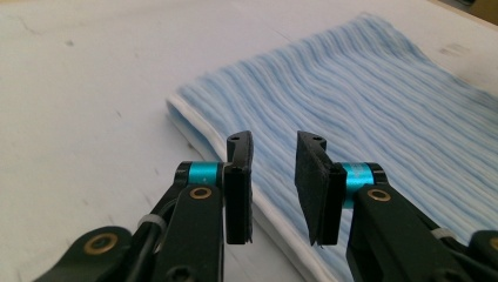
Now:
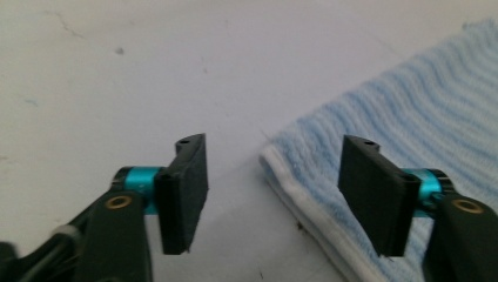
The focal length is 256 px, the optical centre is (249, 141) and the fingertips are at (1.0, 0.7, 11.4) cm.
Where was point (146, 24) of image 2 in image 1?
[93, 25]
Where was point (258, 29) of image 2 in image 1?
[183, 26]
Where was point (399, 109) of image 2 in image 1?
[279, 71]
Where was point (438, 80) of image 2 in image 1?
[314, 56]
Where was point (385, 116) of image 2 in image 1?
[267, 75]
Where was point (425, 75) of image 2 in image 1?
[304, 52]
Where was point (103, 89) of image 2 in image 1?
[54, 68]
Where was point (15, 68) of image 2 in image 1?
out of view
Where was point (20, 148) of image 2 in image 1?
out of view
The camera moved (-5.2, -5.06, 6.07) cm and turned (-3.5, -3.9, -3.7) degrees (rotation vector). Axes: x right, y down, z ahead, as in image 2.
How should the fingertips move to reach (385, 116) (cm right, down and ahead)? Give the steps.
In image 1: (267, 75)
Lens distortion: small
Without the rotation = (267, 75) rotated by (3.5, 3.9, 3.7) degrees = (290, 59)
Shift in x = 290 − 385 = -95 px
Pixels from centre = 290 − 249 = 41 px
Depth = (focal length × move right − pixels from centre × move ahead) ÷ shift = (256 × (-5.2) − 41 × 6.07) ÷ (-95) = (-1331.2 − 248.87) ÷ (-95) = -1580.07 ÷ (-95) = 16.6 cm
Right of the camera = (x − centre x) × depth ÷ focal length = (385 − 249) × 16.6 ÷ 256 = 8.8 cm
Down from the camera = (y − centre y) × depth ÷ focal length = (116 − 141) × 16.6 ÷ 256 = -1.6 cm
From the fingertips = (right, down, depth) − fingertips = (8.8, -1.6, 16.6) − (1.0, 0.7, 11.4) = (7.8, -2.3, 5.2) cm
Would the fingertips close on that exact spot? no
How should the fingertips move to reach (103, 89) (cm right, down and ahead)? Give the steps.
In image 1: (54, 68)
Lens distortion: small
Without the rotation = (54, 68) rotated by (3.5, 3.9, 3.7) degrees = (82, 43)
Shift in y = 43 − 89 = -46 px
Pixels from centre = 43 − 141 = -98 px
Depth = (focal length × move down − pixels from centre × move ahead) ÷ shift = (256 × (-5.06) − (-98) × 6.07) ÷ (-46) = (-1295.36 − (-594.86)) ÷ (-46) = -700.5 ÷ (-46) = 15.2 cm
Right of the camera = (x − centre x) × depth ÷ focal length = (103 − 249) × 15.2 ÷ 256 = -8.7 cm
Down from the camera = (y − centre y) × depth ÷ focal length = (89 − 141) × 15.2 ÷ 256 = -3.1 cm
From the fingertips = (right, down, depth) − fingertips = (-8.7, -3.1, 15.2) − (1.0, 0.7, 11.4) = (-9.7, -3.8, 3.8) cm
Would the fingertips close on that exact spot? no
